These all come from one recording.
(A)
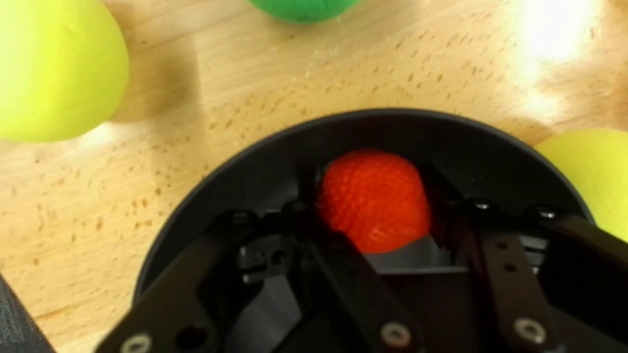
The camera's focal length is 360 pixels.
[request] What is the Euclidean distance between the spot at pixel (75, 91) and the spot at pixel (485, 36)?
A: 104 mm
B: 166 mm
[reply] B: 166 mm
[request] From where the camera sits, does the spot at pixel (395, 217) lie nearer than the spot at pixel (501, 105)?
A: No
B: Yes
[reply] B: Yes
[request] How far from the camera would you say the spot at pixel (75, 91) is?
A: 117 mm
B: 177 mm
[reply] A: 117 mm
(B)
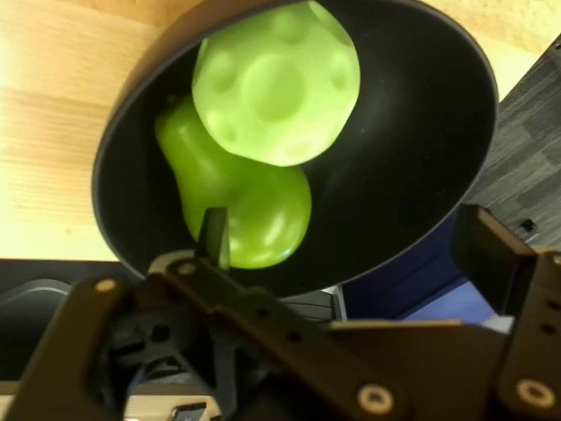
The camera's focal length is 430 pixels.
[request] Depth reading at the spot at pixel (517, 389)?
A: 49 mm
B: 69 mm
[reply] B: 69 mm
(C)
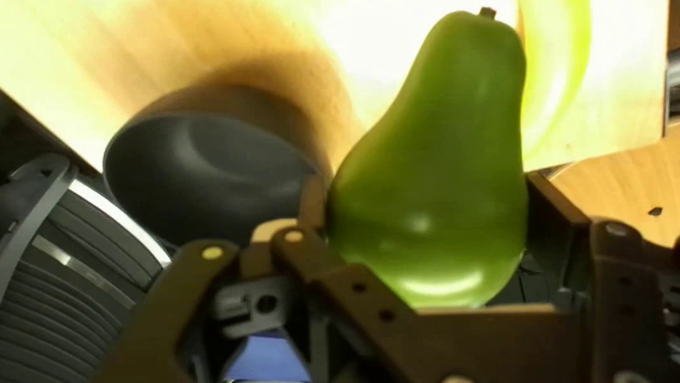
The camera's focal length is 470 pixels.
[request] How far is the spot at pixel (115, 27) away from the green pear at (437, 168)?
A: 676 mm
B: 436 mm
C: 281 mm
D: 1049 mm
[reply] C: 281 mm
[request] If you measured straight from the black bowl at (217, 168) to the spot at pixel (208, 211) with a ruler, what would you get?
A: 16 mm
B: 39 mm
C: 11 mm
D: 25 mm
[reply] B: 39 mm
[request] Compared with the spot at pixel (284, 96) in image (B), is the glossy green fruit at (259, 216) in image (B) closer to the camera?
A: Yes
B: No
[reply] B: No
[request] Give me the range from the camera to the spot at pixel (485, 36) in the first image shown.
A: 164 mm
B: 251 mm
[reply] A: 164 mm
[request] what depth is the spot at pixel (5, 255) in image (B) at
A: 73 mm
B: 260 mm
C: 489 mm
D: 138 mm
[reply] B: 260 mm
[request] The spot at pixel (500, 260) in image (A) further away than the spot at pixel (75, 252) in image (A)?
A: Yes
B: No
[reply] B: No
